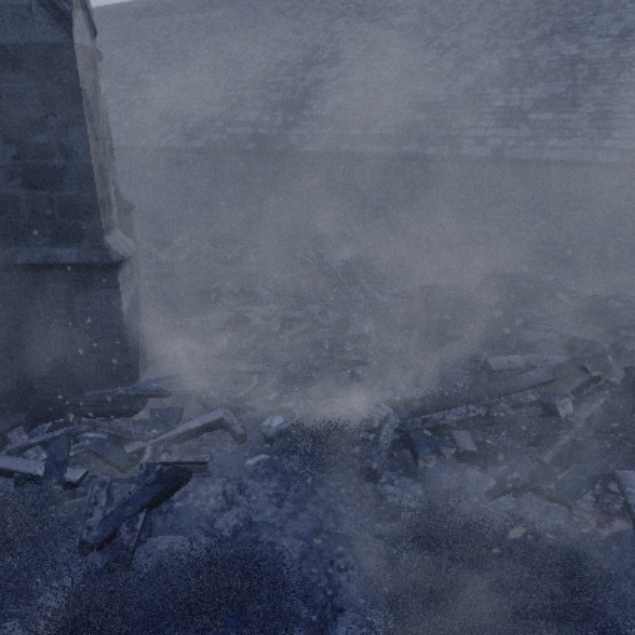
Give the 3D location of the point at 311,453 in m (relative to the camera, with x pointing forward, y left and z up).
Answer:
(5.44, 0.09, -1.54)

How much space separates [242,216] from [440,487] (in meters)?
12.4

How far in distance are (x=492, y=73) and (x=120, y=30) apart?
58.4ft

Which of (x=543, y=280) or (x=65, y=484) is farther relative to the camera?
(x=543, y=280)

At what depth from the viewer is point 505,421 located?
605 cm

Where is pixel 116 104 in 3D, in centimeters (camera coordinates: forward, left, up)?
(1834, 817, 862)

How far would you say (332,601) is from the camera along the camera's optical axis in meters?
4.09

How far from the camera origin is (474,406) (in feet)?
20.0

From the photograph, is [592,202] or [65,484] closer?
[65,484]

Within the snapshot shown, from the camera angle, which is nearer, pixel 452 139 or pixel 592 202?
pixel 592 202

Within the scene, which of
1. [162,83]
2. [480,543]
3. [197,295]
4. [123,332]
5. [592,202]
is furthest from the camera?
[162,83]

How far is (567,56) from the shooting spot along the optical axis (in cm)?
1240

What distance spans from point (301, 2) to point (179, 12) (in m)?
6.40

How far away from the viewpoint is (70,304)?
5684 mm

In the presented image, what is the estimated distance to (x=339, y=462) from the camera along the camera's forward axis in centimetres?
561

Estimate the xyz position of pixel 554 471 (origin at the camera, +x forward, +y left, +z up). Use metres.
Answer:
(5.67, -2.68, -1.75)

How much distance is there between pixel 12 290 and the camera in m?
5.60

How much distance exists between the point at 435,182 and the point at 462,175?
69 cm

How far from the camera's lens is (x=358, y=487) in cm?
540

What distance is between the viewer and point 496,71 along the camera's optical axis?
42.4 ft

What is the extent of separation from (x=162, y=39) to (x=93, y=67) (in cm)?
1791

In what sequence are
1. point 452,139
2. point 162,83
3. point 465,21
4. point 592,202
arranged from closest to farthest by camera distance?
point 592,202, point 452,139, point 465,21, point 162,83

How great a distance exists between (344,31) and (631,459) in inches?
610
